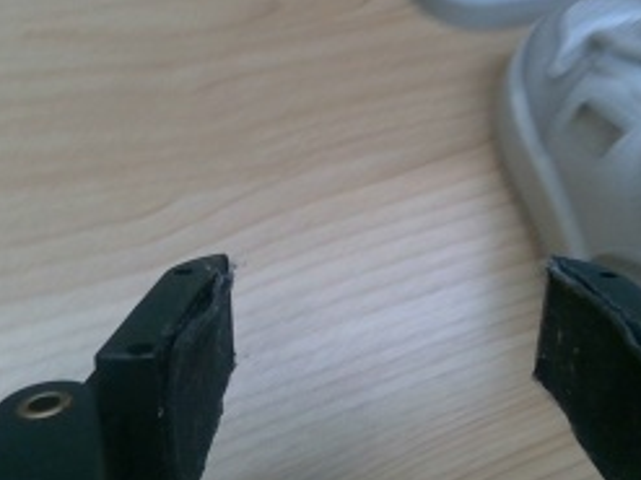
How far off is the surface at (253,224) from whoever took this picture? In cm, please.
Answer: about 17 cm
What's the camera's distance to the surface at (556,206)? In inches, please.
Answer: about 7 in
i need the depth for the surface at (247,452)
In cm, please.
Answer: about 13 cm
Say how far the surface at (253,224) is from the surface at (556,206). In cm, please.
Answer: about 9 cm
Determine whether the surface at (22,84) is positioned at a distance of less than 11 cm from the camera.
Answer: no
